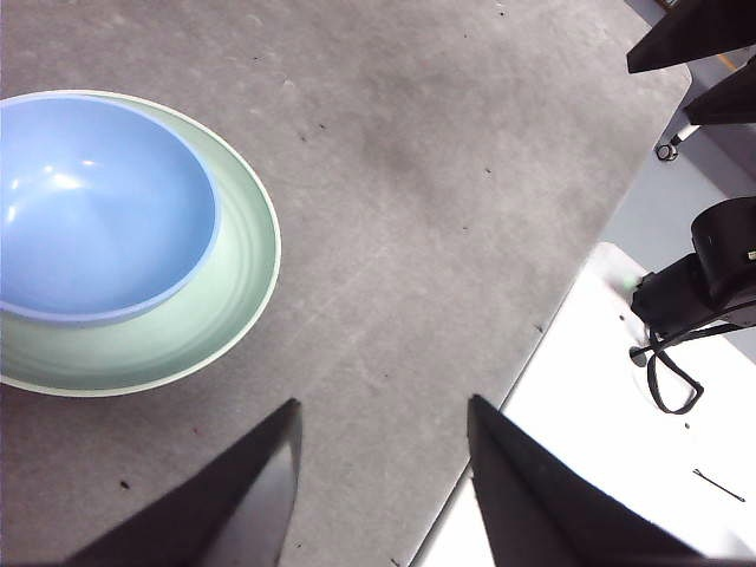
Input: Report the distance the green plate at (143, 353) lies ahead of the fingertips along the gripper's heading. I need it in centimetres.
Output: 15.9
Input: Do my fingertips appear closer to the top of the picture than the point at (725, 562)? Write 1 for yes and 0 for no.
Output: 1
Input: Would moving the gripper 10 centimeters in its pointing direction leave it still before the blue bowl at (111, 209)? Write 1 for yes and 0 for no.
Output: 1
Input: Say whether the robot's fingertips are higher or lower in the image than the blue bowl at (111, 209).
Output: lower
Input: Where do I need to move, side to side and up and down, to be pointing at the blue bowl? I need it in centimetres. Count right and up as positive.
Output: -16.5, +0.0
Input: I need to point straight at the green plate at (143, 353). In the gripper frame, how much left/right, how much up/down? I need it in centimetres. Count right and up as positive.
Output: -13.5, -6.8
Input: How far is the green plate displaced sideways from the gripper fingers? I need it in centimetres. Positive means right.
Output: -13.5
